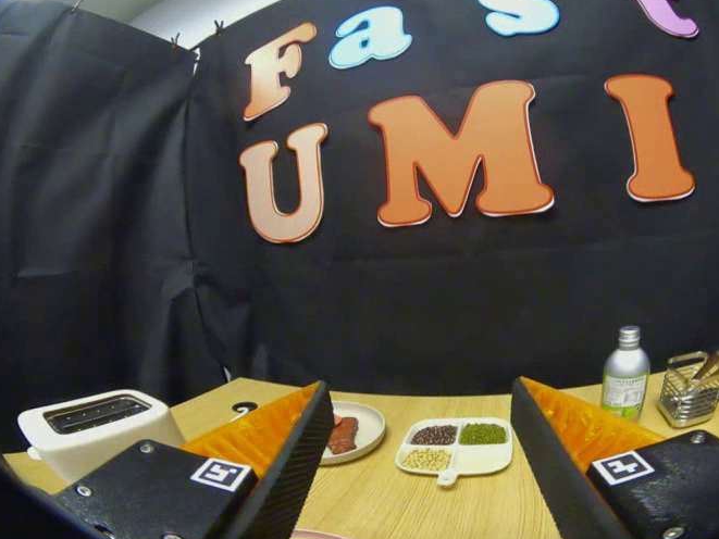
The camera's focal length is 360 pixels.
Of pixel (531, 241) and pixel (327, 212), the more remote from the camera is pixel (327, 212).
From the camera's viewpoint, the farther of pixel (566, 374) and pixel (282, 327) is pixel (282, 327).
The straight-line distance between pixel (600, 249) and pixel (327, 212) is 0.639 m.
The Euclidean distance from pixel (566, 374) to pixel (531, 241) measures 0.335 m.
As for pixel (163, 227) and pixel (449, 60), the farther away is pixel (163, 227).
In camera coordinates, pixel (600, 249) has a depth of 0.582 m.
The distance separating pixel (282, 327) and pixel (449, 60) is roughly 0.942 m.
